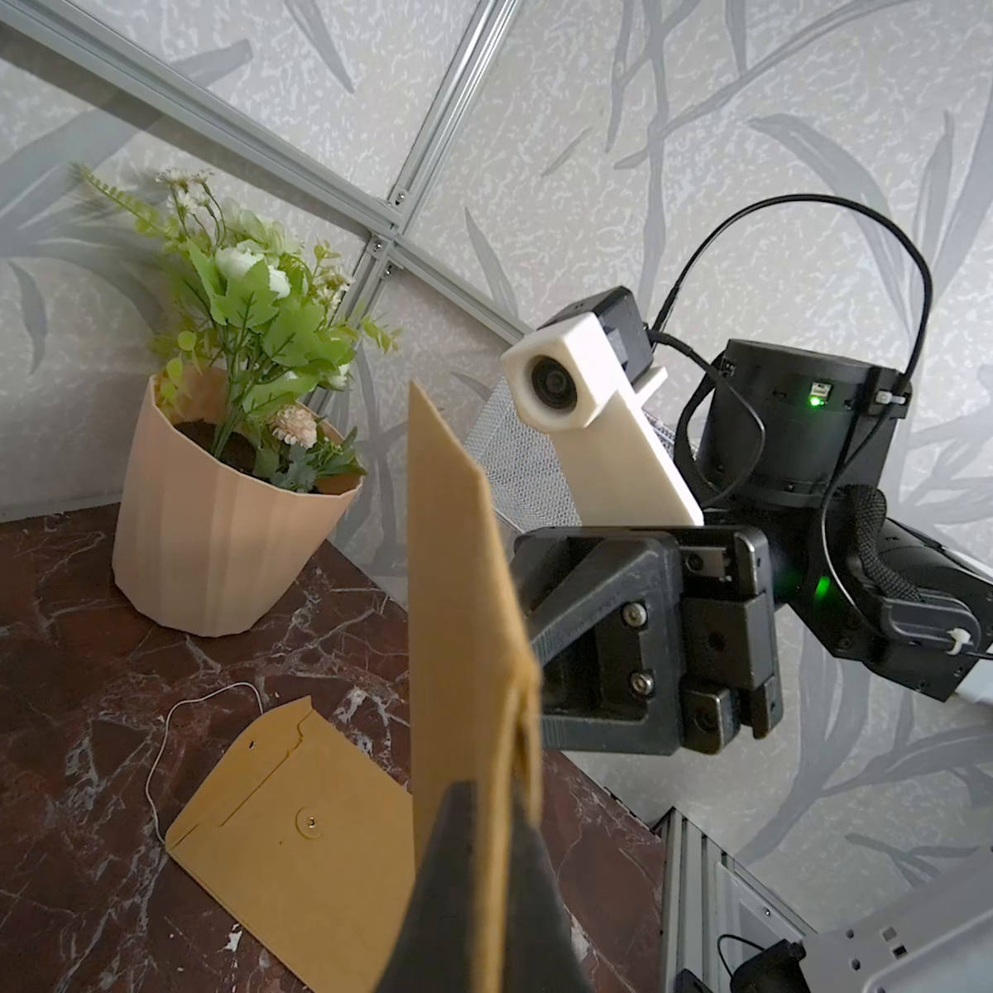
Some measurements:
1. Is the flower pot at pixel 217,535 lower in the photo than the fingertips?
no
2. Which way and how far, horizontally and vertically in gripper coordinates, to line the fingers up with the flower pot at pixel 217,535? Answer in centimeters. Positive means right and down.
[-22.4, 15.0]
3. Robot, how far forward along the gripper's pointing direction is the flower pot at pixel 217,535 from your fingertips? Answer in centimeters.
33.7
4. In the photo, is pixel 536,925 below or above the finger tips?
below
